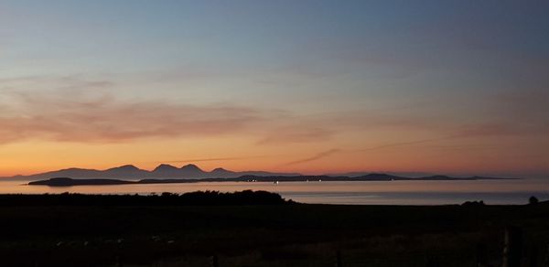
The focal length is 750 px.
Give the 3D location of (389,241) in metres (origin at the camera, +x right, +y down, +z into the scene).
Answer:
(5.12, 4.84, 33.34)

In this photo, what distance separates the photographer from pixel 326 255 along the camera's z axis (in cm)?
2973

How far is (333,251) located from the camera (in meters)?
30.6

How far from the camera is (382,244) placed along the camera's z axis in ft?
106

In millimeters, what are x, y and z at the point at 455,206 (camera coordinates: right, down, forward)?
(17327, 6975, 71688)

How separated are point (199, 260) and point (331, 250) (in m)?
5.78

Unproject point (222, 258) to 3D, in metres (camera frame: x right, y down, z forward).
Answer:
(-2.08, 5.02, 30.08)

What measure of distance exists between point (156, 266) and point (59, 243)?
17875mm

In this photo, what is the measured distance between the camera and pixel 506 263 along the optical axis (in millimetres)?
10141

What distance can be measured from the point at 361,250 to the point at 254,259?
4.55 meters

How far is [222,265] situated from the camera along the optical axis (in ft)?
87.8

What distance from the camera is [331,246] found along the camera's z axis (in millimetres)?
32938

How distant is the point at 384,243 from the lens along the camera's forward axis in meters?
32.7

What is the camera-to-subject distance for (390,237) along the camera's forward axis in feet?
118

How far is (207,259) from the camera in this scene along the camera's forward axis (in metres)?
29.7

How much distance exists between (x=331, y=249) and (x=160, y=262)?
747 cm
